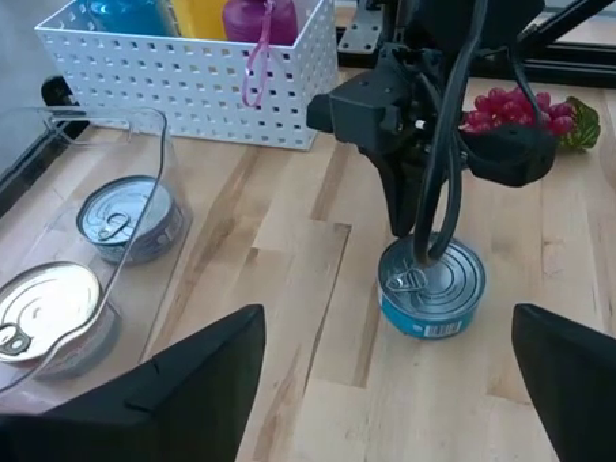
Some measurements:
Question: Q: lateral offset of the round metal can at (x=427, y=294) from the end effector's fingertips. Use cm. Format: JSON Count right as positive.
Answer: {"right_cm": 4.7}

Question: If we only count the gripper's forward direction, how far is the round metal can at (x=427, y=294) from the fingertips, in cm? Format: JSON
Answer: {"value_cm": 20.6}

